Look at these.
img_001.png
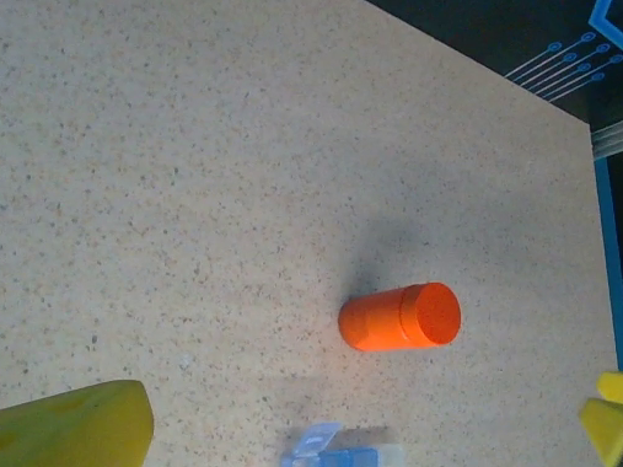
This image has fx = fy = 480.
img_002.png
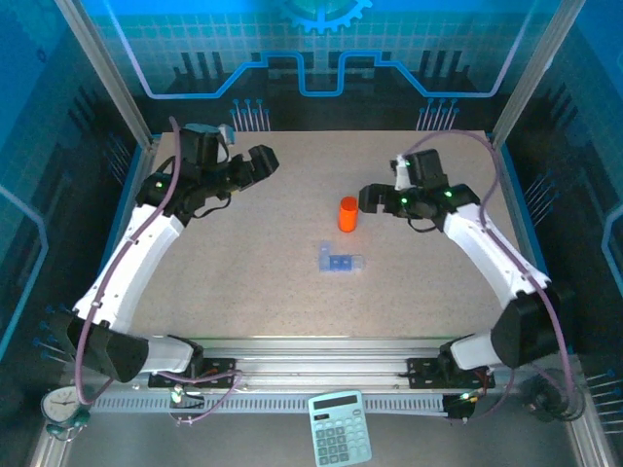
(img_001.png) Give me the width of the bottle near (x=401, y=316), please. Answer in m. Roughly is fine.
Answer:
0.05 m
